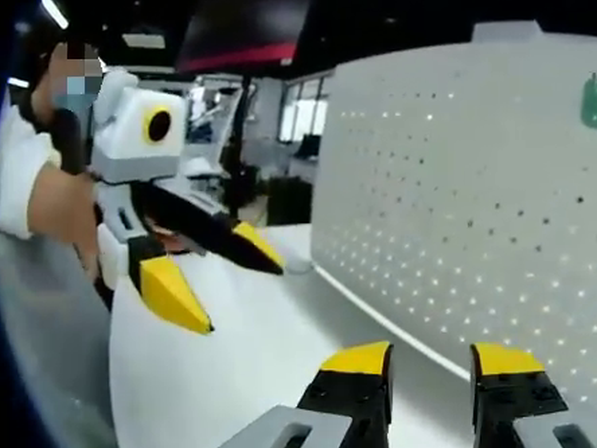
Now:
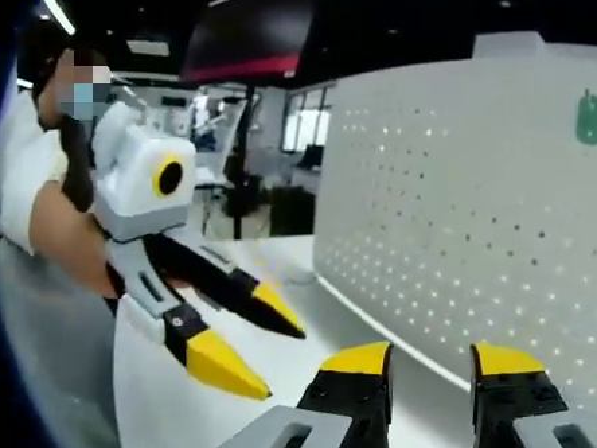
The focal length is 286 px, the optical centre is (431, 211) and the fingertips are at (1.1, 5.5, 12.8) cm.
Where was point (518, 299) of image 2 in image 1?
[521, 287]
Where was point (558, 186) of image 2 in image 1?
[563, 171]
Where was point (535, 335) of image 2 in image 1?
[539, 324]
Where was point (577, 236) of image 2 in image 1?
[582, 222]
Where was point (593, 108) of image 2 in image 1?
out of view
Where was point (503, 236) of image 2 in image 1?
[506, 222]
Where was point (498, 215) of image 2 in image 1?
[500, 201]
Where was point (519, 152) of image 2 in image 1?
[522, 136]
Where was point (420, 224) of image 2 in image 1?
[420, 210]
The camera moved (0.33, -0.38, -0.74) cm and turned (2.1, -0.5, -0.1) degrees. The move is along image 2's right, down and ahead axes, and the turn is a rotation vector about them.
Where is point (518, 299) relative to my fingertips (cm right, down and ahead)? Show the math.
Match in image 1: (521, 287)
Lens distortion: small
With the camera's turn undone = (521, 287) rotated by (-2.1, 0.5, 0.1) degrees = (525, 299)
Parallax in x = 525 - 518 = 7 px, too small to triangulate
Estimated depth ~ 25.7 cm
Right of the camera ~ 8.4 cm
Down from the camera ~ 8.4 cm
From the fingertips = (right, down, depth) - fingertips = (8.4, 8.4, 25.7) - (1.1, 5.5, 12.8) = (7.3, 2.9, 12.9) cm
If I closed now, would that point be between the fingertips? no
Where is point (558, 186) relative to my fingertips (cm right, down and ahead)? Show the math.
Match in image 1: (563, 171)
Lens distortion: small
With the camera's turn undone = (563, 171) rotated by (-2.1, 0.5, 0.1) degrees = (566, 182)
Parallax in x = 566 - 558 = 8 px, too small to triangulate
Estimated depth ~ 23.2 cm
Right of the camera ~ 11.2 cm
Down from the camera ~ -2.2 cm
From the fingertips = (right, down, depth) - fingertips = (11.2, -2.2, 23.2) - (1.1, 5.5, 12.8) = (10.1, -7.7, 10.4) cm
If I closed now, would that point be between the fingertips? no
